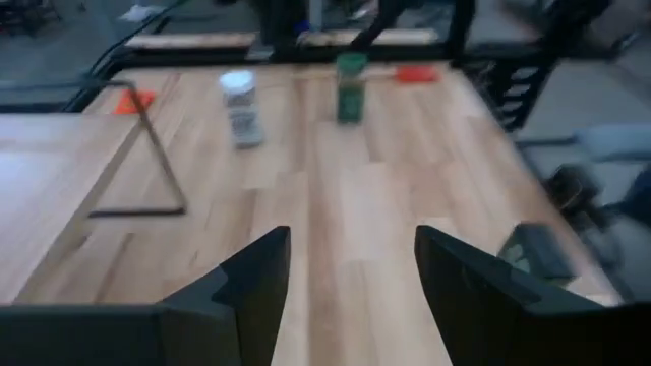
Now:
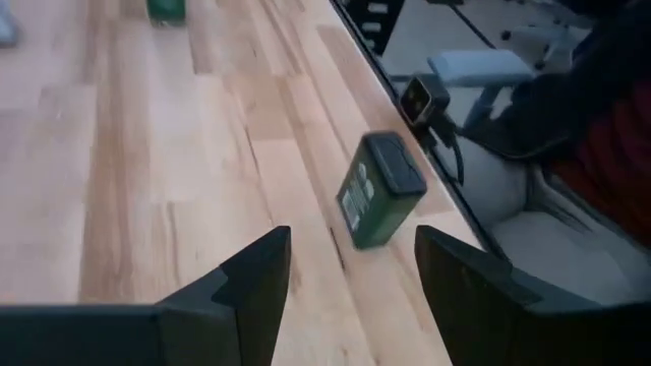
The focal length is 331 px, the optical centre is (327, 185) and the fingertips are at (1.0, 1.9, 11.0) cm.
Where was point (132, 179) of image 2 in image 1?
[334, 242]
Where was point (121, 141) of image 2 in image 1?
[324, 213]
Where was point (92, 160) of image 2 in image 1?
[308, 227]
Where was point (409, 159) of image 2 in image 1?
[563, 247]
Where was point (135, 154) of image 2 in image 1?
[334, 223]
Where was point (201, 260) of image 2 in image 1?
[384, 308]
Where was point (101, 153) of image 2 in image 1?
[313, 222]
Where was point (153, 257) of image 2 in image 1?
[351, 300]
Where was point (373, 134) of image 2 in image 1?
[526, 224]
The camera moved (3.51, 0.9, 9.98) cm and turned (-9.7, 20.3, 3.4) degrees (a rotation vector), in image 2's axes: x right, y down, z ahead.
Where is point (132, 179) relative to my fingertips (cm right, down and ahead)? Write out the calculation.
Match in image 1: (334, 242)
Lens distortion: small
Without the rotation = (334, 242) rotated by (9.7, -20.3, -3.4) degrees = (215, 190)
Disparity in x = 215 - 132 = 83 px
Pixels from centre = 215 - 327 = -112 px
Depth = (focal length * move right - pixels from centre * move ahead) / disparity = (331 * 3.51 - (-112) * 9.98) / 83 = (1161.81 - (-1117.76)) / 83 = 2279.57 / 83 = 27.5 cm
Right of the camera ~ -16.4 cm
Down from the camera ~ -0.5 cm
From the fingertips = (right, down, depth) - fingertips = (-16.4, -0.5, 27.5) - (1.0, 1.9, 11.0) = (-17.4, -2.4, 16.5) cm
Between the fingers? no
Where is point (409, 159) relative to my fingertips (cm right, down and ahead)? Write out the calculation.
Match in image 1: (563, 247)
Lens distortion: small
Without the rotation = (563, 247) rotated by (9.7, -20.3, -3.4) degrees = (416, 176)
Disparity in y = 176 - 159 = 17 px
Pixels from centre = 176 - 185 = -9 px
Depth = (focal length * move down - pixels from centre * move ahead) / disparity = (331 * 0.9 - (-9) * 9.98) / 17 = (297.9 - (-89.82)) / 17 = 387.72 / 17 = 22.8 cm
Right of the camera = (x - centre x) * depth / focal length = (409 - 327) * 22.8 / 331 = 5.6 cm
Down from the camera = (y - centre y) * depth / focal length = (159 - 185) * 22.8 / 331 = -1.8 cm
From the fingertips = (right, down, depth) - fingertips = (5.6, -1.8, 22.8) - (1.0, 1.9, 11.0) = (4.6, -3.7, 11.8) cm
Between the fingers? no
